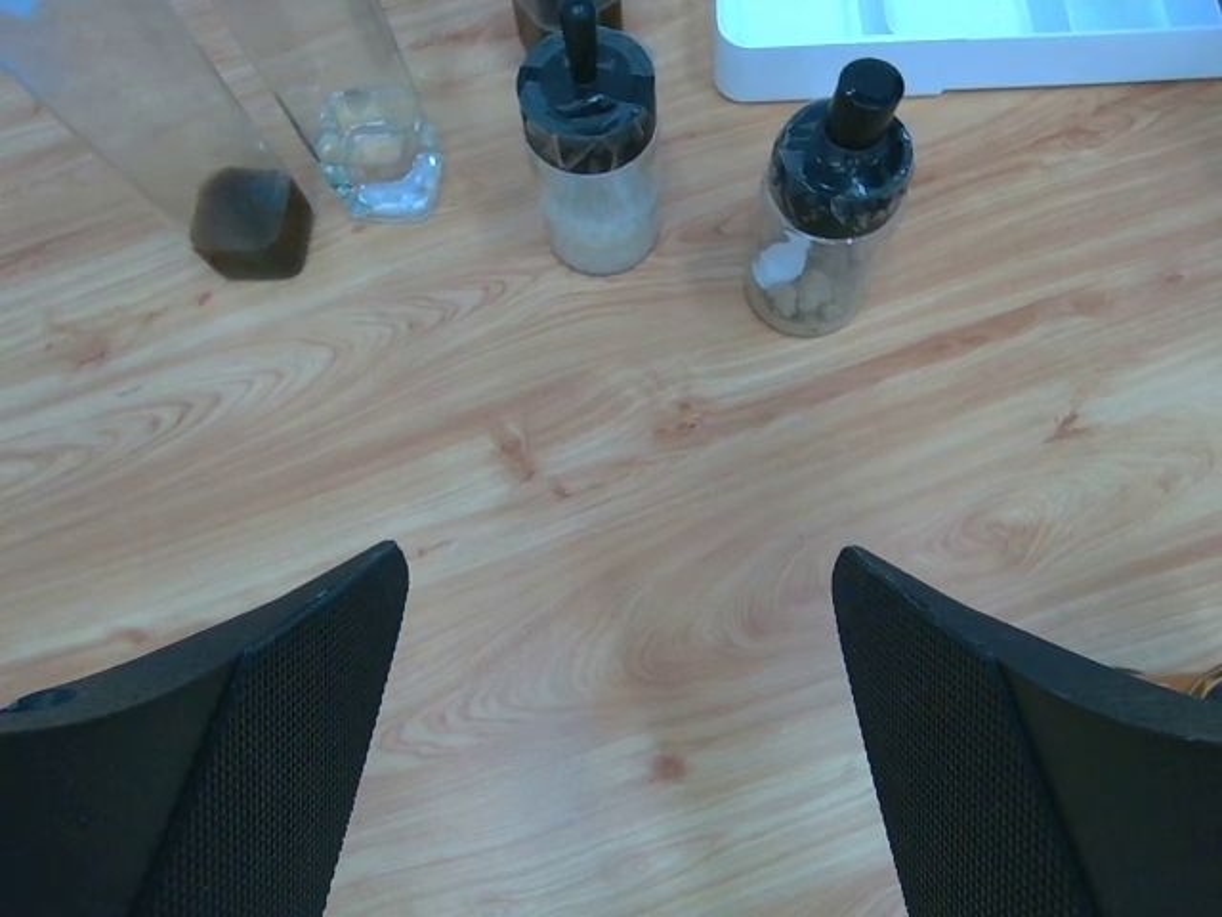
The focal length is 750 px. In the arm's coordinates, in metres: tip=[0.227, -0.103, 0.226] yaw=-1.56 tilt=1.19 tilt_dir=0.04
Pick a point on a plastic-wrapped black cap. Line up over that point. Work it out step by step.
Plastic-wrapped black cap: at (587, 96)
Going straight down, the gripper lands at: (653, 656)
Gap right in the picture: about -0.024 m
Gap up in the picture: about 0.223 m
Picture right, in the arm's axes = (cos(yaw), sin(yaw)) = (cos(-1.56), sin(-1.56)) = (0.011, -1.000)
Picture up, in the arm's axes = (-sin(yaw), cos(yaw)) = (1.000, 0.011)
Move = gap right * picture right + gap up * picture up = -0.024 * (0.011, -1.000) + 0.223 * (1.000, 0.011) = (0.223, 0.026) m
New position = tip + move = (0.227, -0.103) + (0.223, 0.026) = (0.450, -0.077) m
Length of the move = sqrt(0.223^2 + 0.026^2) = 0.225 m
Lined up already (within 0.02 m)? 0.225 >= 0.02, so no
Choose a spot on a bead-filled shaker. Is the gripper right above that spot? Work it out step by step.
Bead-filled shaker: at (833, 191)
Going straight down, the gripper lands at: (653, 656)
Gap right in the picture: about 0.077 m
Gap up in the picture: about 0.173 m
Picture right, in the arm's axes = (cos(yaw), sin(yaw)) = (cos(-1.56), sin(-1.56)) = (0.011, -1.000)
Picture up, in the arm's axes = (-sin(yaw), cos(yaw)) = (1.000, 0.011)
Move = gap right * picture right + gap up * picture up = 0.077 * (0.011, -1.000) + 0.173 * (1.000, 0.011) = (0.174, -0.075) m
New position = tip + move = (0.227, -0.103) + (0.174, -0.075) = (0.401, -0.178) m
Length of the move = sqrt(0.174^2 + (-0.075)^2) = 0.189 m
Lined up (within 0.02 m)? 0.189 >= 0.02, so no
